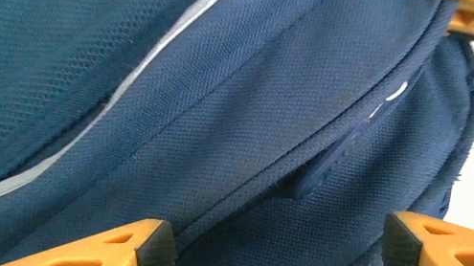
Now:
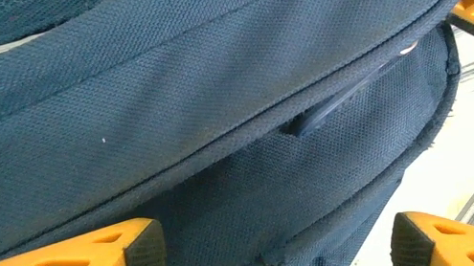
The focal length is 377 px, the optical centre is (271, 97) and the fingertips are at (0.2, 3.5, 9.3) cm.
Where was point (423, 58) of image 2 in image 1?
[437, 81]
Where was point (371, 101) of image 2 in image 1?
[375, 147]
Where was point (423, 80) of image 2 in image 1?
[440, 107]
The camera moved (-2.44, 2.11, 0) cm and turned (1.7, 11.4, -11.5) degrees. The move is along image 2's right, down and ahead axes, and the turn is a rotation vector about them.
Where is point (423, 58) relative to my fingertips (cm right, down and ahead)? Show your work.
In image 1: (437, 81)
Lens distortion: small
Without the rotation = (437, 81) rotated by (-1.7, -11.4, 11.5) degrees = (353, 117)
Parallax in x = 353 - 423 = -70 px
Pixels from centre = 353 - 271 = 82 px
Depth = (focal length * move right - pixels from centre * move ahead) / parallax = (377 * (-2.44) - 82 * 0) / (-70) = (-919.88 - 0) / (-70) = -919.88 / (-70) = 13.1 cm
Right of the camera = (x - centre x) * depth / focal length = (423 - 271) * 13.1 / 377 = 5.3 cm
Down from the camera = (y - centre y) * depth / focal length = (58 - 97) * 13.1 / 377 = -1.4 cm
Offset = (right, down, depth) - fingertips = (5.3, -1.4, 13.1) - (0.2, 3.5, 9.3) = (5.1, -4.9, 3.8) cm
Between the fingers? no
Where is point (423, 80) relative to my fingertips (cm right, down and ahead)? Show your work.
In image 1: (440, 107)
Lens distortion: small
Without the rotation = (440, 107) rotated by (-1.7, -11.4, 11.5) degrees = (351, 141)
Parallax in x = 351 - 423 = -72 px
Pixels from centre = 351 - 271 = 80 px
Depth = (focal length * move right - pixels from centre * move ahead) / parallax = (377 * (-2.44) - 80 * 0) / (-72) = (-919.88 - 0) / (-72) = -919.88 / (-72) = 12.8 cm
Right of the camera = (x - centre x) * depth / focal length = (423 - 271) * 12.8 / 377 = 5.2 cm
Down from the camera = (y - centre y) * depth / focal length = (80 - 97) * 12.8 / 377 = -0.6 cm
Offset = (right, down, depth) - fingertips = (5.2, -0.6, 12.8) - (0.2, 3.5, 9.3) = (5.0, -4.1, 3.5) cm
Between the fingers? no
